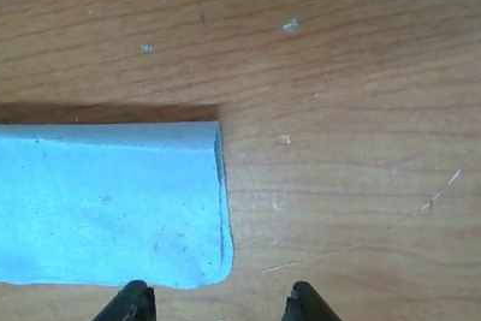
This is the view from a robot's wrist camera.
[INFO] L/R of the soft light-blue cloth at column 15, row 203 w.r.t. gripper: Left
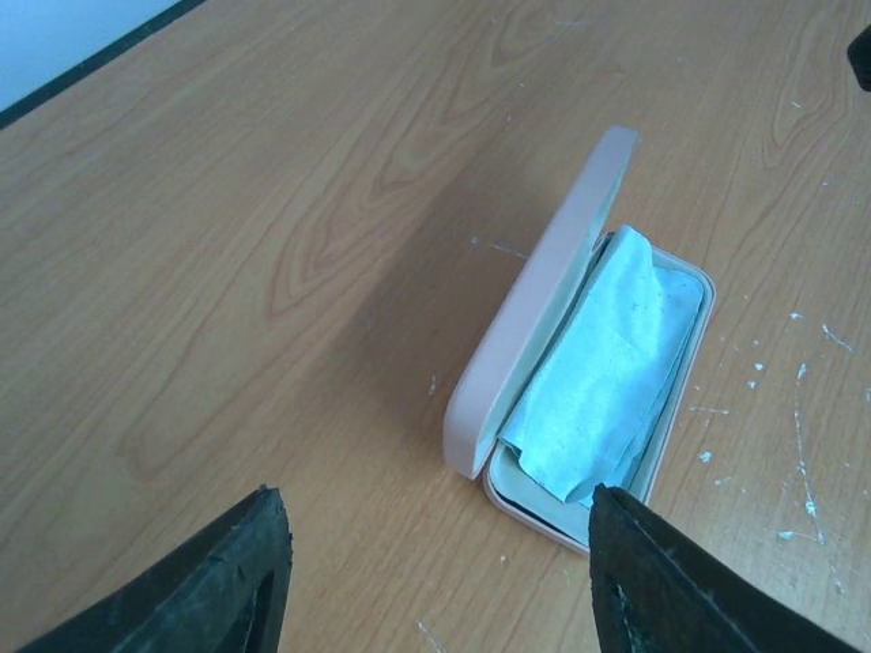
[INFO] L/R of the soft light-blue cloth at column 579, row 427 w.r.t. gripper: Right
